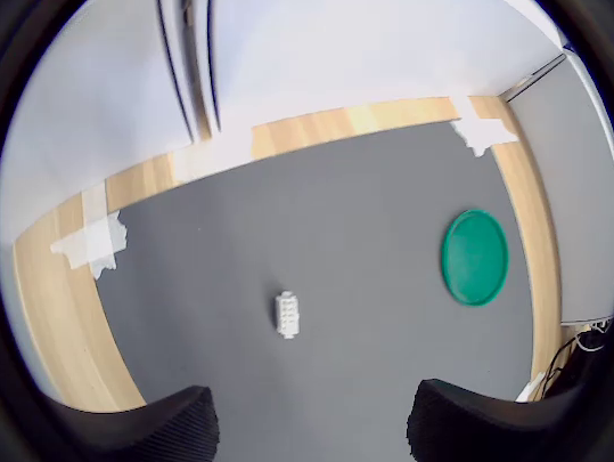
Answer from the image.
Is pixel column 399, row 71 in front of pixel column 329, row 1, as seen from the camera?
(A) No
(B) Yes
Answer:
A
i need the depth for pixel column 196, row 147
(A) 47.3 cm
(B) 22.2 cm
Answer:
B
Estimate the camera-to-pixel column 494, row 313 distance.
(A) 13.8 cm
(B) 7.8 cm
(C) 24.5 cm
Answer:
C
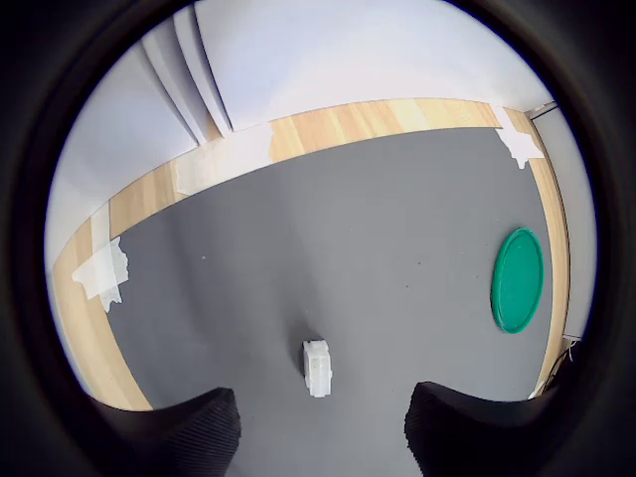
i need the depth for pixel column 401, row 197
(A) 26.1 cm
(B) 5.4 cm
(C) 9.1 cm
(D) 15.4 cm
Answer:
D
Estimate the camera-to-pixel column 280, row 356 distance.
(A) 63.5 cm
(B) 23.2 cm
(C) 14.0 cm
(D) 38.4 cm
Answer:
C
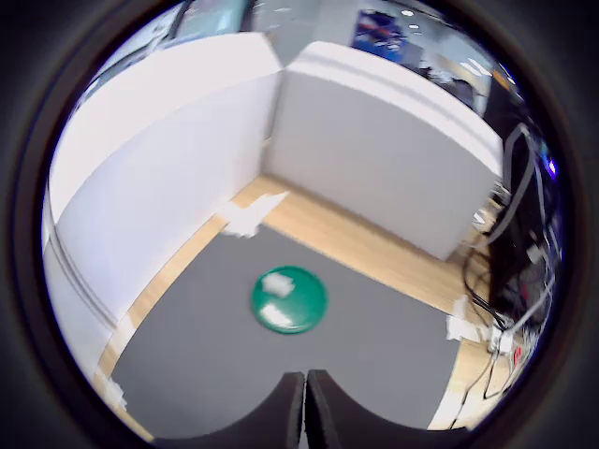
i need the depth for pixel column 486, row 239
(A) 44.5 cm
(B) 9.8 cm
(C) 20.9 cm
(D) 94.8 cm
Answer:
A
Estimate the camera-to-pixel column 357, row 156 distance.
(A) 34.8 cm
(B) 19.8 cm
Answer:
A
